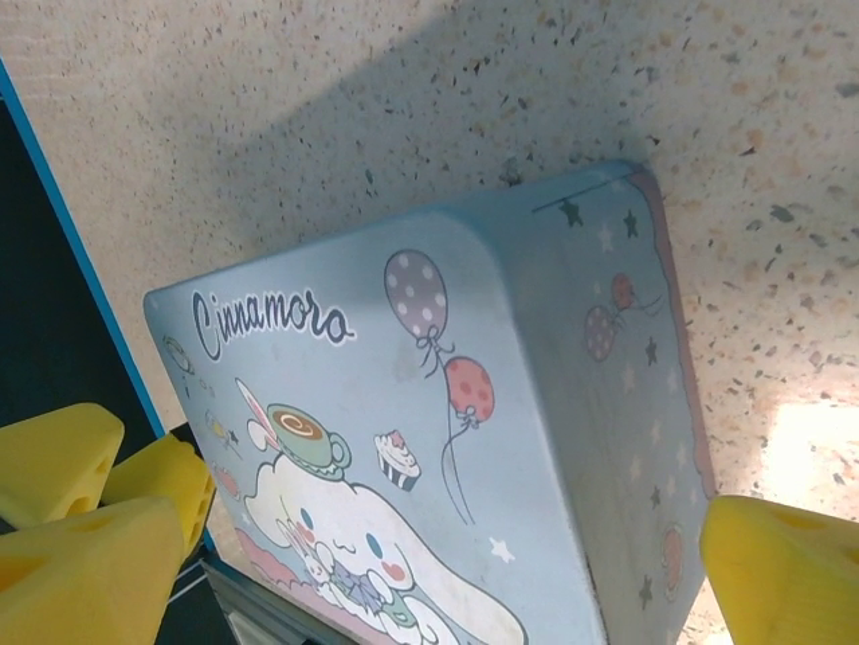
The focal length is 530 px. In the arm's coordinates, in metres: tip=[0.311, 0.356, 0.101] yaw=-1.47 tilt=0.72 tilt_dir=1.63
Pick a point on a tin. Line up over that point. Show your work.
Tin: pixel (443, 445)
Going straight down, the gripper lands at: (473, 493)
Gap right in the image ~ -0.007 m
Gap up in the image ~ 0.008 m
Image right, in the arm's axes = (cos(yaw), sin(yaw)) = (cos(-1.47), sin(-1.47)) = (0.101, -0.995)
Image up, in the arm's axes = (-sin(yaw), cos(yaw)) = (0.995, 0.101)
Move = gap right * image right + gap up * image up = -0.007 * (0.101, -0.995) + 0.008 * (0.995, 0.101) = (0.007, 0.008) m
Target = tip + move = (0.311, 0.356) + (0.007, 0.008) = (0.318, 0.364) m
Length of the move = sqrt(0.007**2 + 0.008**2) = 0.011 m
Already lined up (within 0.02 m)? 0.011 < 0.02, so yes
